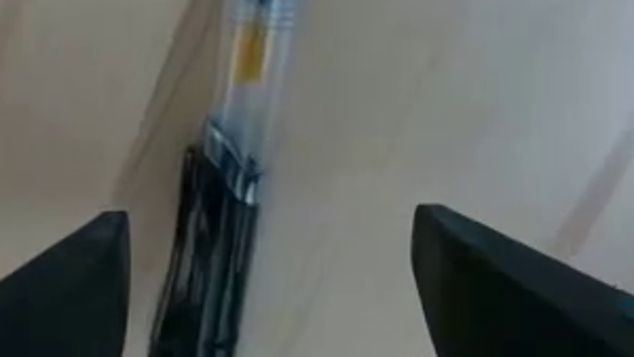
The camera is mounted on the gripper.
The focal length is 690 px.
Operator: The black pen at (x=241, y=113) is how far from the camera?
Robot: That's 11.3 cm.
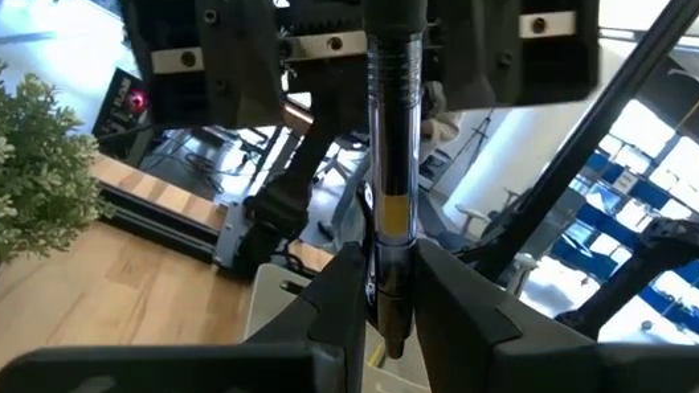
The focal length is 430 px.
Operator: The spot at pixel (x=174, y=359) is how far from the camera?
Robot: That's 3.5 cm.
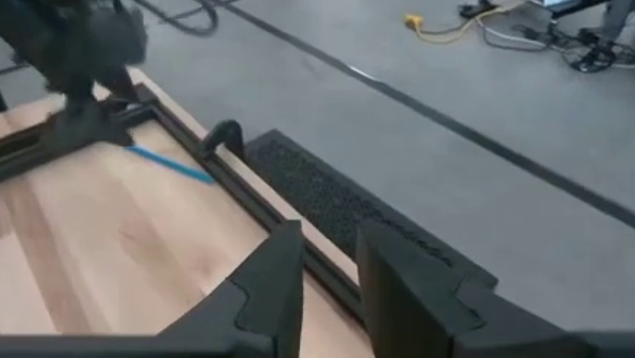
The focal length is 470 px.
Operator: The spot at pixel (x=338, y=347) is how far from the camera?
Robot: That's 43.1 cm.
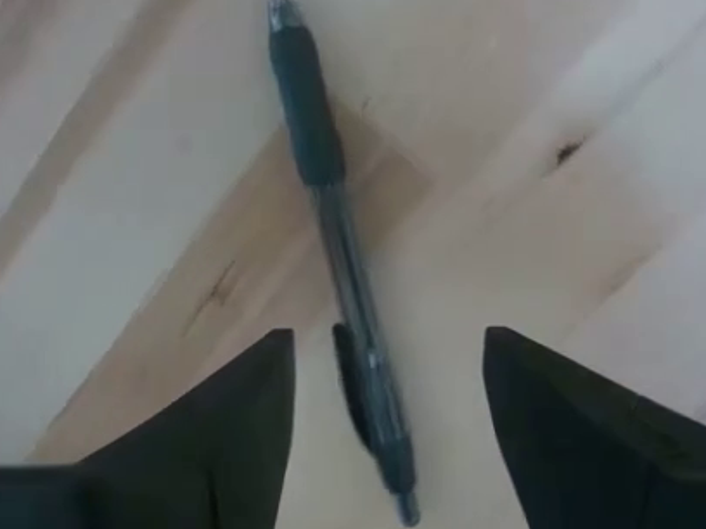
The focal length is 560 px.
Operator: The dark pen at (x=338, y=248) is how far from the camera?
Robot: That's 14.1 cm.
